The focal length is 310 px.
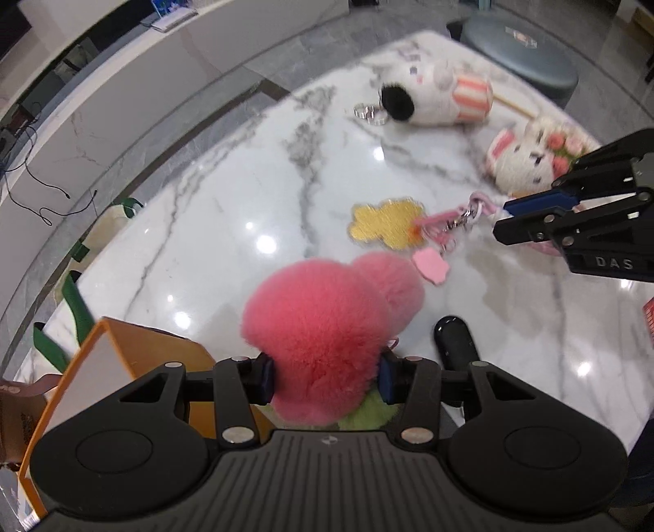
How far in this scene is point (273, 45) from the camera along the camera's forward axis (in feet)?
3.305

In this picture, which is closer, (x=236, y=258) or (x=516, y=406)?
(x=516, y=406)

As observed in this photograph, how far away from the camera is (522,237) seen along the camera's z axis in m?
0.170

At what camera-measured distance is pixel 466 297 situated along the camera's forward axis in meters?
0.233

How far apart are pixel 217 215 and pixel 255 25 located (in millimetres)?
1101

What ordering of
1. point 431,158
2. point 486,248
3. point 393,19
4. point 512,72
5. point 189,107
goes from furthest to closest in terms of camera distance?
point 393,19, point 189,107, point 512,72, point 431,158, point 486,248

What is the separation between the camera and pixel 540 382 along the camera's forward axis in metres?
0.202

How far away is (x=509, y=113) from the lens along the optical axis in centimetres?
29.0

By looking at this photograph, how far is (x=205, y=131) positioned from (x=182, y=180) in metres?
0.732

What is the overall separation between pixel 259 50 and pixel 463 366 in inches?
52.03

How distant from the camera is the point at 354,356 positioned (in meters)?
0.119

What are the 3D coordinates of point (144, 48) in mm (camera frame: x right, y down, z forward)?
(-630, -771, 683)

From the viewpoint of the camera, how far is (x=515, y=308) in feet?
0.737

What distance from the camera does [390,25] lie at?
1009 millimetres

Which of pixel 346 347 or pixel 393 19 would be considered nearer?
pixel 346 347

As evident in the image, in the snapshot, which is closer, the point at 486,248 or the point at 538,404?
the point at 538,404

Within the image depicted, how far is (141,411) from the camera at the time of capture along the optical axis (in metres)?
0.061

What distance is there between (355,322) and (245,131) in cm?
28.9

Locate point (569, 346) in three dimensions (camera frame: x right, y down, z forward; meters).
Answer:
(0.216, 0.065, 0.206)

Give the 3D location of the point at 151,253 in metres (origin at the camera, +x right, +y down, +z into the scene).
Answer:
(-0.185, -0.022, 0.282)

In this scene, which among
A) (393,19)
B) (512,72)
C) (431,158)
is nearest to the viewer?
(431,158)

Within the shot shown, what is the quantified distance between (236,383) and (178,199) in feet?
0.912
